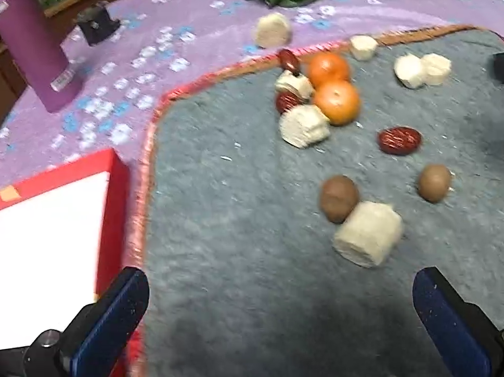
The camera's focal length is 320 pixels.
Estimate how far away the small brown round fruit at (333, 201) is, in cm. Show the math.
Actual size ≈ 2.4 cm
Endpoints: (324, 214), (351, 180)
Apparent size = √((351 − 324)² + (214 − 180)²) = 43 px
Distance = focal length × actual size / apparent size = 320 × 2.4 / 43 = 17.9 cm
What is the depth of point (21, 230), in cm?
21.6
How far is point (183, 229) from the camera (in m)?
0.196
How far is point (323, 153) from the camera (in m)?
0.220
